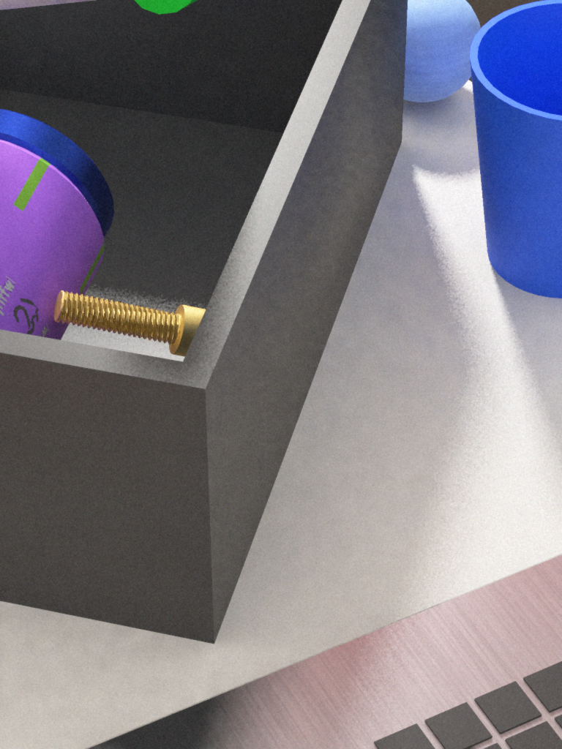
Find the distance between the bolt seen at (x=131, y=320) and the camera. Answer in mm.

798 millimeters

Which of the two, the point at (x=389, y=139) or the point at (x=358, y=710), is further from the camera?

The point at (x=389, y=139)

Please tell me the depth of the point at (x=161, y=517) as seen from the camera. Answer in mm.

724 millimeters

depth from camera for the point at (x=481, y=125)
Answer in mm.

857 millimeters

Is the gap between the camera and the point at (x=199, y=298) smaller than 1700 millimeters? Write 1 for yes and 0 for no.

1

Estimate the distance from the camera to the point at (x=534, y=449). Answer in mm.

830 millimeters

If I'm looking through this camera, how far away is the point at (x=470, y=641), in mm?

745 millimeters

